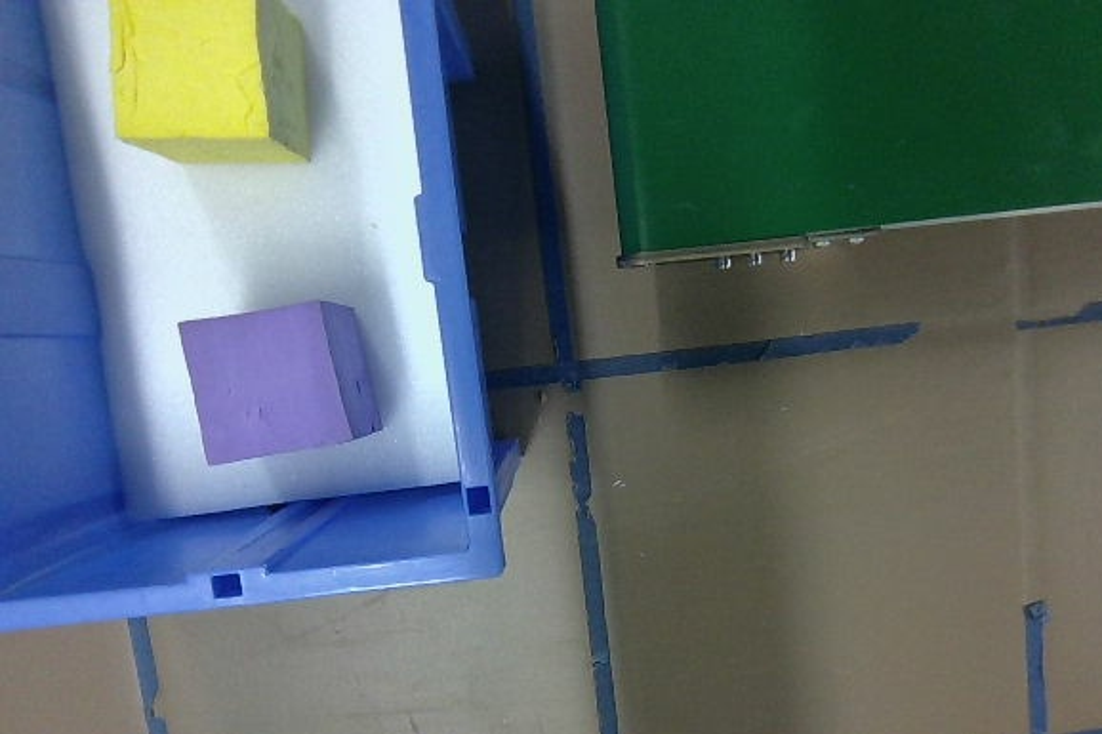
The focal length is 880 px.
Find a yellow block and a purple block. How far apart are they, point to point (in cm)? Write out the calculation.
Yellow block: pixel (210, 71), depth ≈ 34.0 cm
Purple block: pixel (281, 382), depth ≈ 35.8 cm
Difference in the image plane ≈ 12.1 cm
Depth difference = 35.8 - 34.0 = 1.8 cm
Total distance = sqrt(difference in the image plane^2 + depth difference^2) = sqrt(12.1^2 + 1.8^2) = 12.2 cm
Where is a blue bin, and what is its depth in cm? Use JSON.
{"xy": [79, 561], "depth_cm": 37.0}
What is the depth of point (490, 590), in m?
0.467
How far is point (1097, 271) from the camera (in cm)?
45.3
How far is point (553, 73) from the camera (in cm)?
43.1
